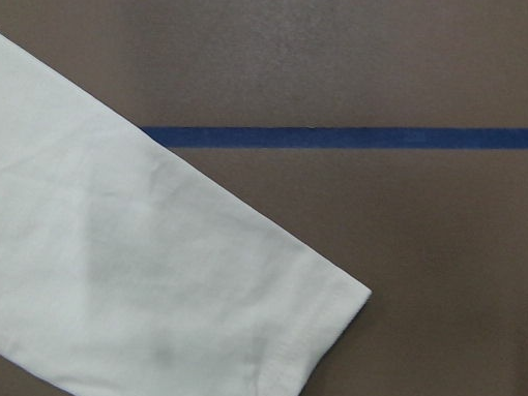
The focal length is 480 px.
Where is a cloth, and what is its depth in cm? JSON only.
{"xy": [79, 248], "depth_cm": 23.3}
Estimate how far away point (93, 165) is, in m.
0.23
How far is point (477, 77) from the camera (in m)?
0.23
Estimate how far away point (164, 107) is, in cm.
23.3
